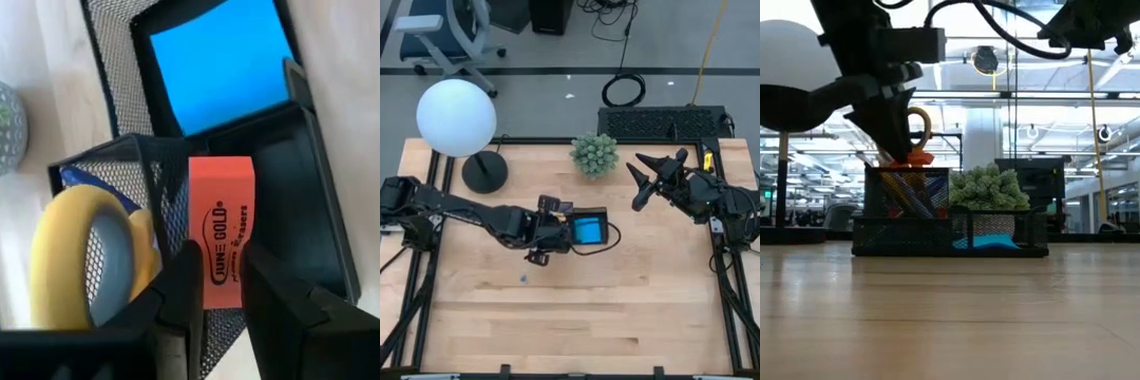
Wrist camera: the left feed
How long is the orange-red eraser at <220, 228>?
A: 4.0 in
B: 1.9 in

B

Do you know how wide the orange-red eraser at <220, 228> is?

0.8 in.

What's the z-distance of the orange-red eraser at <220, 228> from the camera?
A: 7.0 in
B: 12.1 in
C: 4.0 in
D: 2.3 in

C

